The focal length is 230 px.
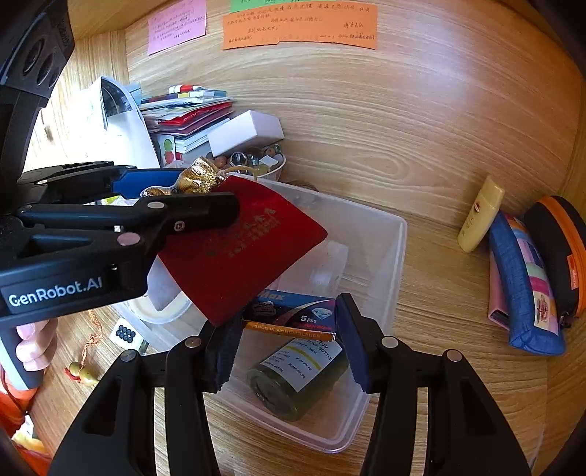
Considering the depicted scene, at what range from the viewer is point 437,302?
0.184m

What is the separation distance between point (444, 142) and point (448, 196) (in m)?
0.076

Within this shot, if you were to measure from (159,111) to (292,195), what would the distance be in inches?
8.03

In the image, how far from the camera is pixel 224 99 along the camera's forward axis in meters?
0.251

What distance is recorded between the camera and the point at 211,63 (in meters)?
0.243

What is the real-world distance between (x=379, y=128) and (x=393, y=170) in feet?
0.191

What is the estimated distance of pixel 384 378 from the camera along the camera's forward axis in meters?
0.060

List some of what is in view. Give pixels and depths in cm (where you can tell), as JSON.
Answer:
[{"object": "bin", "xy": [395, 234]}, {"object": "red pouch", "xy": [238, 256], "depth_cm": 10.3}, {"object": "sunscreen tube", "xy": [479, 215], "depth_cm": 19.6}, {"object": "dark green bottle", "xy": [296, 377], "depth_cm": 10.0}, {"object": "die", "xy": [126, 333], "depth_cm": 14.4}]

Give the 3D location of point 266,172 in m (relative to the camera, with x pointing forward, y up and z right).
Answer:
(0.252, 0.082, -0.026)

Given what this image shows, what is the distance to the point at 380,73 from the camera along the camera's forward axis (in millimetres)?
189

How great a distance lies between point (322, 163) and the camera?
0.296m

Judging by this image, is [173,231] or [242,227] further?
[242,227]

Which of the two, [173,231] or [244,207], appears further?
[244,207]

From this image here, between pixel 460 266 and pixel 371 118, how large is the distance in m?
0.209

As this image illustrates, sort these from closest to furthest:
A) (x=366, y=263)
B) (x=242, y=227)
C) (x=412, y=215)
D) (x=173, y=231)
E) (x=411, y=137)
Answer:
(x=173, y=231) < (x=242, y=227) < (x=366, y=263) < (x=411, y=137) < (x=412, y=215)

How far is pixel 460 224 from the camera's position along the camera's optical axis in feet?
0.851

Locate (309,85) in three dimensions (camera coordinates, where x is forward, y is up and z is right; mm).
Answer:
(231, 197, 25)

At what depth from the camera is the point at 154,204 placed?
7.8 centimetres
